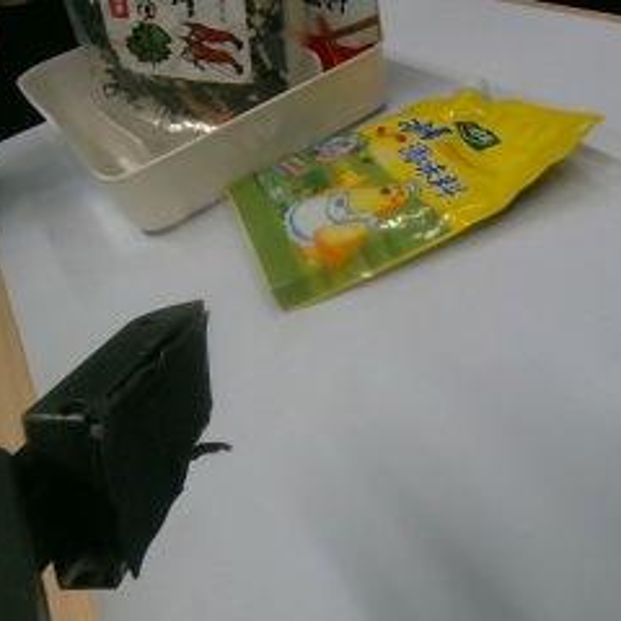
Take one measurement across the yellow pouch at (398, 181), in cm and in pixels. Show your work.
Actual span ≈ 20.0 cm
Endpoints: (256, 255), (546, 106)
Span in pixels = √((546 − 256)² + (255 − 106)²) = 326 px
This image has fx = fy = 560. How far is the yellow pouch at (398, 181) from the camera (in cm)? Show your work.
Depth = focal length × actual span ÷ span in pixels = 560 × 20.0 ÷ 326 = 34.4 cm
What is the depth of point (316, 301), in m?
0.294
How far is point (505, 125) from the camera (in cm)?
35.2
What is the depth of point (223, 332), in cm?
29.4
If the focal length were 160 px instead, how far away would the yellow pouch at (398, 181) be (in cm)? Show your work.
Depth = focal length × actual span ÷ span in pixels = 160 × 20.0 ÷ 326 = 9.8 cm
